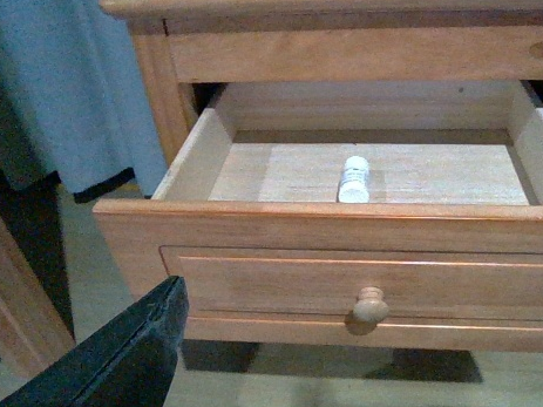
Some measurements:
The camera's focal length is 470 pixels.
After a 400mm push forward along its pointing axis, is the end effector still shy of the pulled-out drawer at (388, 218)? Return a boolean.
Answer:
false
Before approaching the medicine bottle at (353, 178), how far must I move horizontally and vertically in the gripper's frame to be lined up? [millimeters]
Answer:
14 to the right; 126 down
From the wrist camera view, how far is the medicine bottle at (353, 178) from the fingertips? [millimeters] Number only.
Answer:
322
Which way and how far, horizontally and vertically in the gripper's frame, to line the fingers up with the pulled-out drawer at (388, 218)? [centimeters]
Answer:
2.7 to the right; 8.1 down
